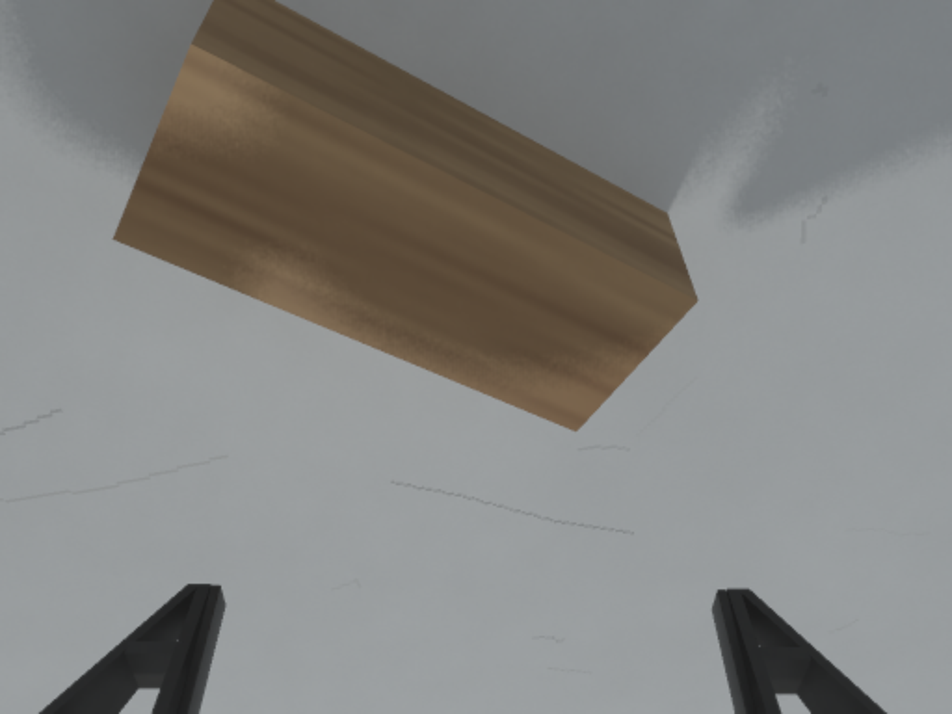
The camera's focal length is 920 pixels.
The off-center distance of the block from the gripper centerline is 0.3 in to the left.
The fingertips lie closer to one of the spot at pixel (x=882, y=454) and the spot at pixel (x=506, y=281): the spot at pixel (x=506, y=281).
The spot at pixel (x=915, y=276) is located 3.7 in from the end effector's fingertips.
